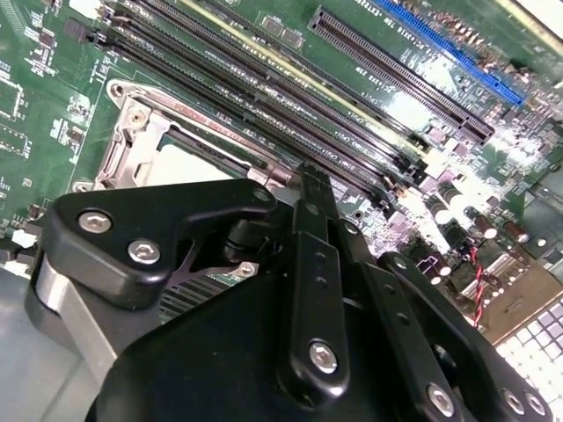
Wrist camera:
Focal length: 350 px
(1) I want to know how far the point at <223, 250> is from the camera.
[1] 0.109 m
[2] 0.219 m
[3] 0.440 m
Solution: [1] 0.109 m
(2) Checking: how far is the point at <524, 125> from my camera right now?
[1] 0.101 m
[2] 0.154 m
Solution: [2] 0.154 m
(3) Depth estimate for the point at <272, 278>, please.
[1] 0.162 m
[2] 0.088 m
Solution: [2] 0.088 m
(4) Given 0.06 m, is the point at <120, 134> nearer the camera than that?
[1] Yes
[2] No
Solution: [2] No
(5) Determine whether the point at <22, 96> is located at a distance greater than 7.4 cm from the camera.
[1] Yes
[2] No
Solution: [1] Yes
